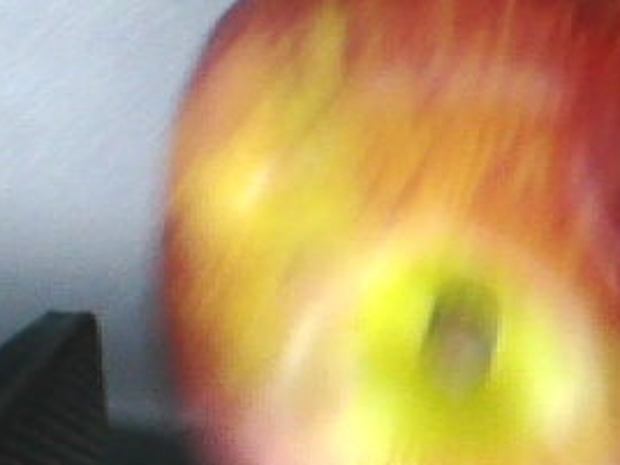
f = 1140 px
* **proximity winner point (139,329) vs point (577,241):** Point (577,241).
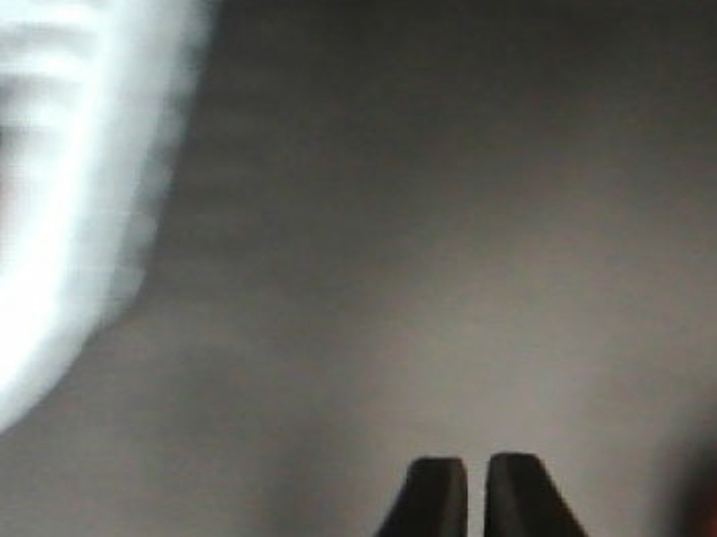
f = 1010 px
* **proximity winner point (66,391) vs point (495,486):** Point (495,486).
